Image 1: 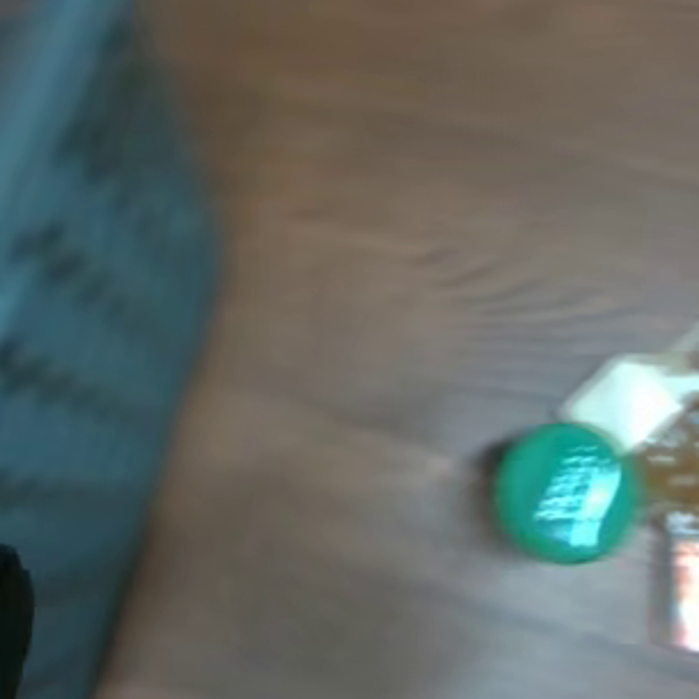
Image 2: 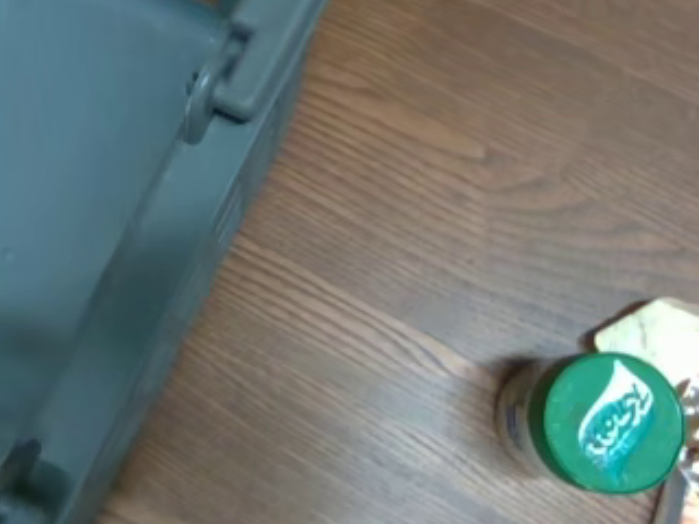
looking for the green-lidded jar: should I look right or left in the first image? Right.
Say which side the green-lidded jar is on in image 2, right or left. Right.
